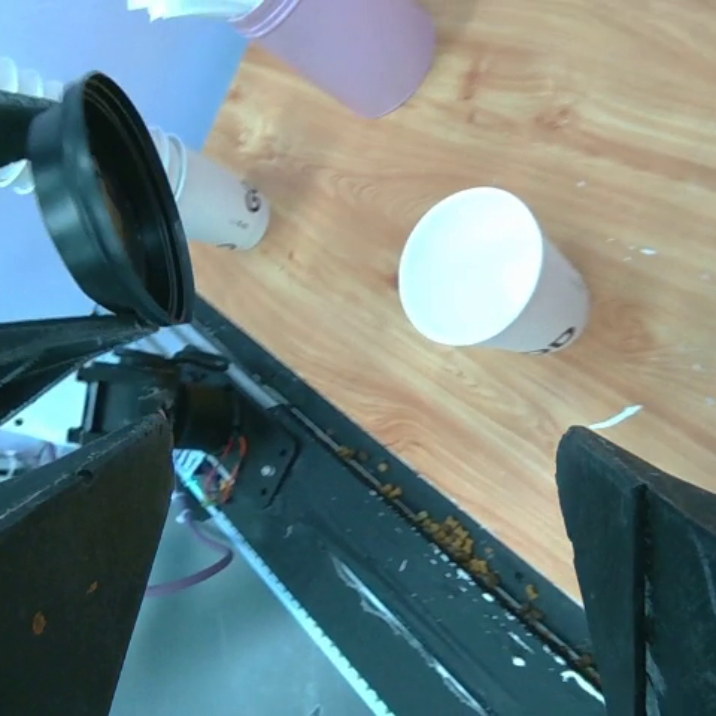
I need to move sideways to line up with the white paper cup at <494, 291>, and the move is 6.3 cm right.
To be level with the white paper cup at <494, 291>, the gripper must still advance 16.8 cm.
